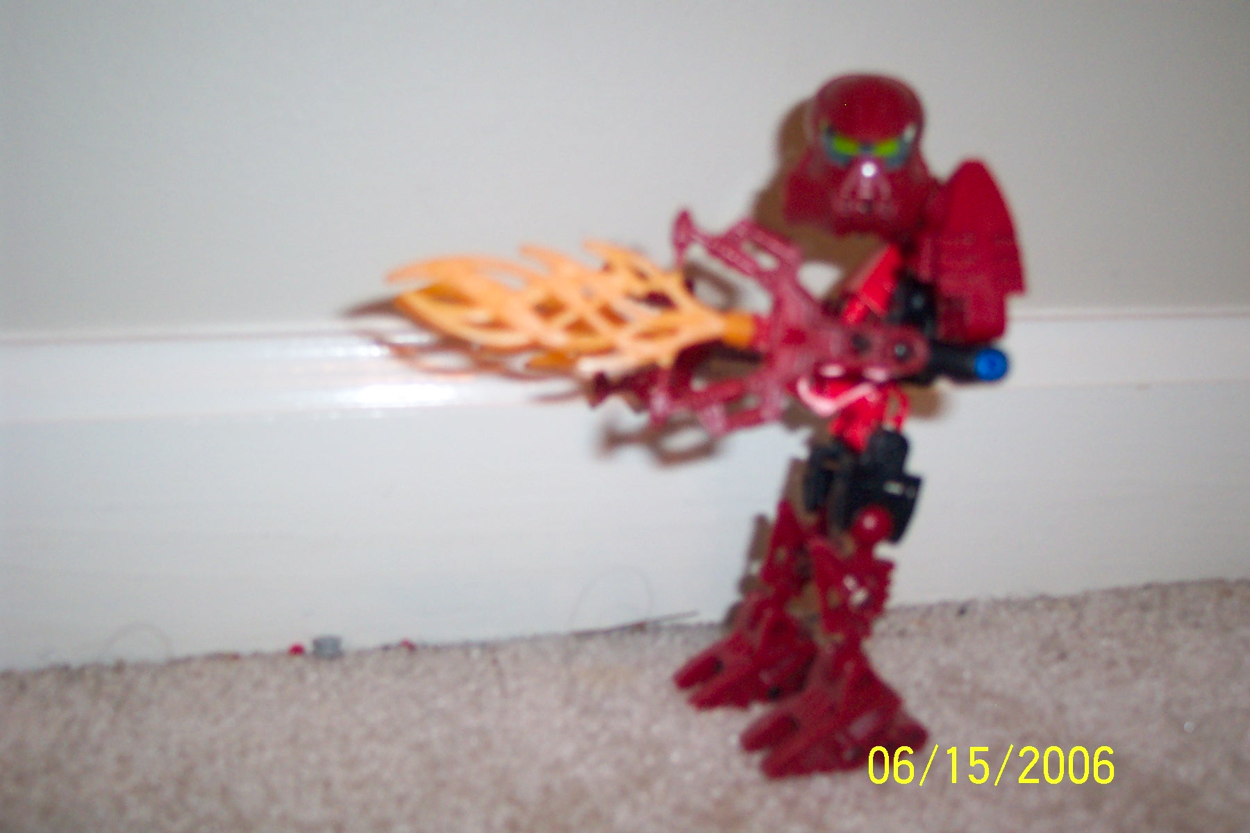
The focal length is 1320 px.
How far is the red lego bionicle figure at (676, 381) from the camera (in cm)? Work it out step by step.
Edges: (543, 247), (915, 748)
Actual size ≈ 16.0 cm
Size in pixels = √((915 - 543)² + (748 - 247)²) = 624 px
Depth = focal length · actual size / size in pixels = 1320 · 16.0 / 624 = 33.8 cm
